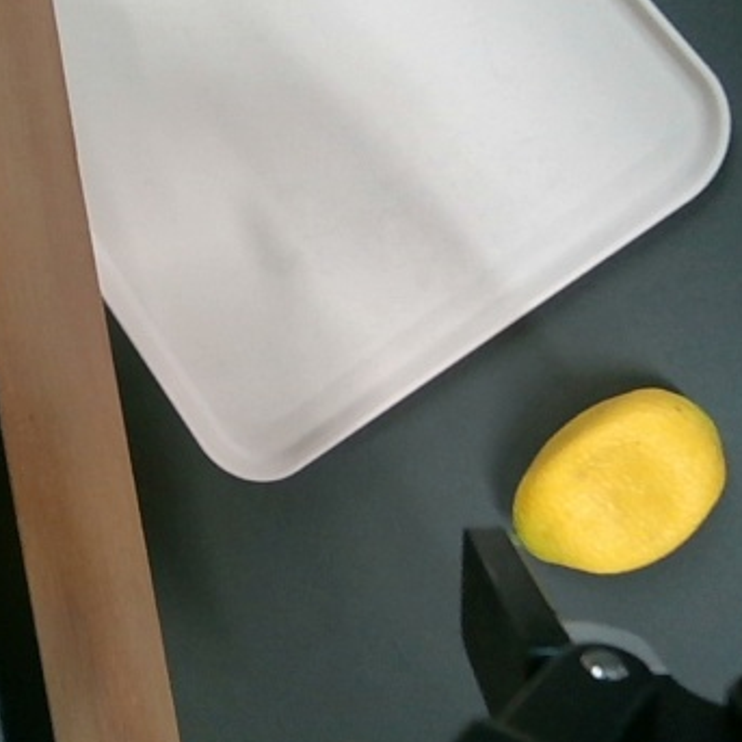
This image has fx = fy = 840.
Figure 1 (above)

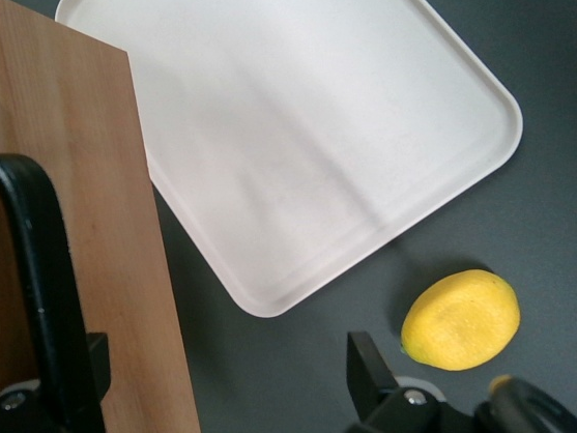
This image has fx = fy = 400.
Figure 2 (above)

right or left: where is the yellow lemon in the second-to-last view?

right

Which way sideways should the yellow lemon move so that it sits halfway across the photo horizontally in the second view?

left

